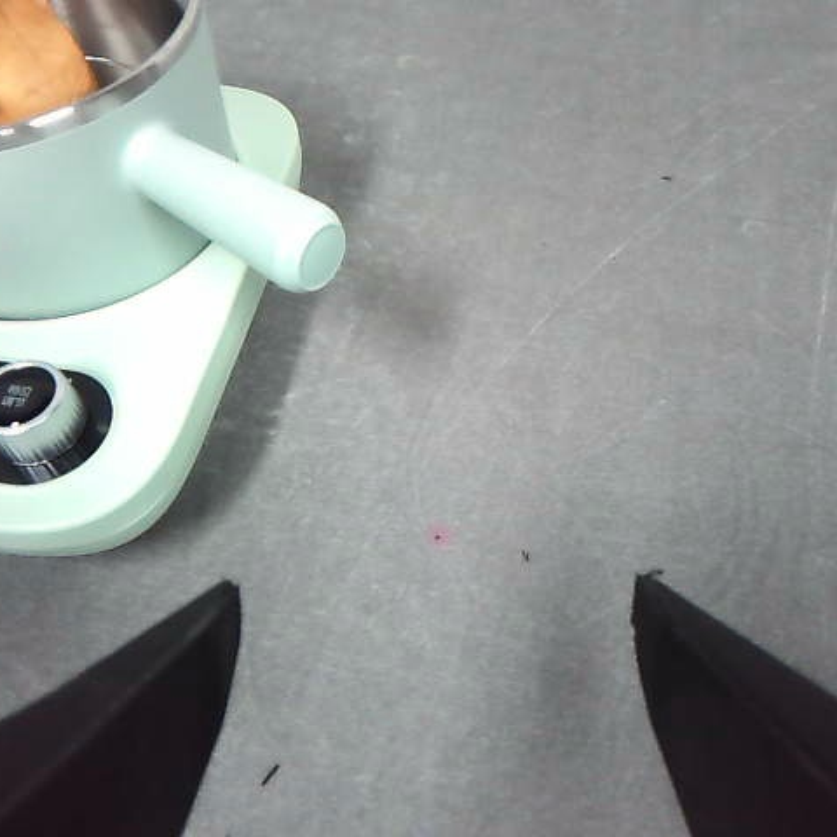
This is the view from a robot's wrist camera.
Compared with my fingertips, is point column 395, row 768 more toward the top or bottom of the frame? bottom
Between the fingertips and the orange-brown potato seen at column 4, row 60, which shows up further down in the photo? the fingertips
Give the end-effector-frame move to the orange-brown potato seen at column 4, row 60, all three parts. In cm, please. 15.1 to the left, 8.8 up, 19.8 forward
